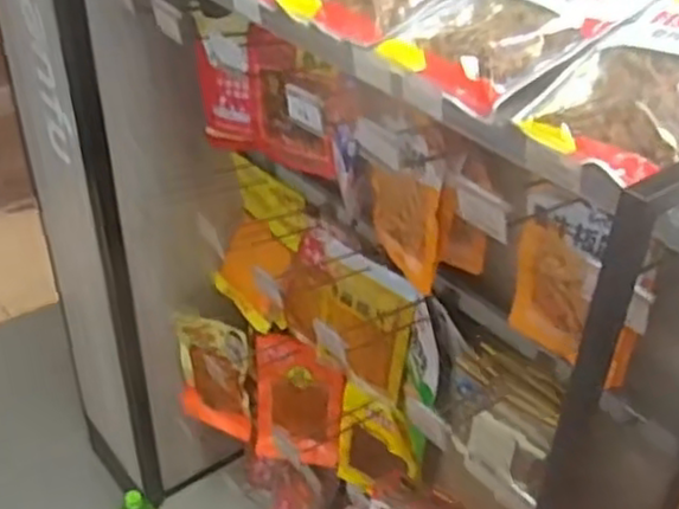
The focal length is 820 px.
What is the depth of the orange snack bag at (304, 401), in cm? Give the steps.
Opposite edges: (300, 340), (300, 463)
Physical size ≈ 21.8 cm
Size in the image = 463 - 340 = 123 px
Distance = focal length * physical size / size in the image = 820 * 21.8 / 123 = 145.3 cm
